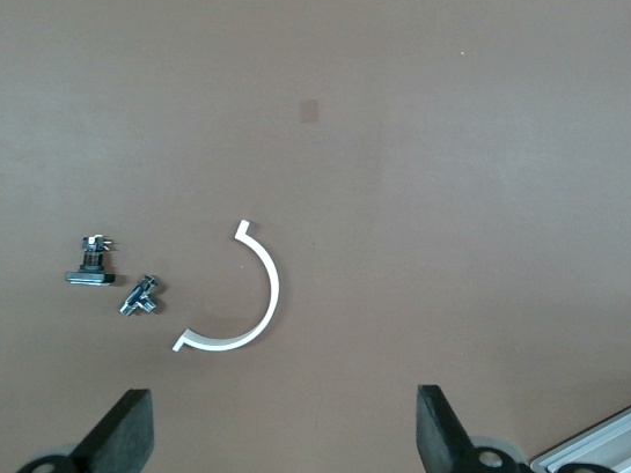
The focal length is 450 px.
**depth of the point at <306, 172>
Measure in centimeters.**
59.3 cm

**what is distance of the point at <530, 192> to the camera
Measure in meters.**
0.595 m

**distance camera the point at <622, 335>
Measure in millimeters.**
607 mm

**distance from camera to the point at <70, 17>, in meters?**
0.579 m

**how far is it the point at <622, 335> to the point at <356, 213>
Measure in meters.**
0.400 m

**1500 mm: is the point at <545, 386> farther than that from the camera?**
No

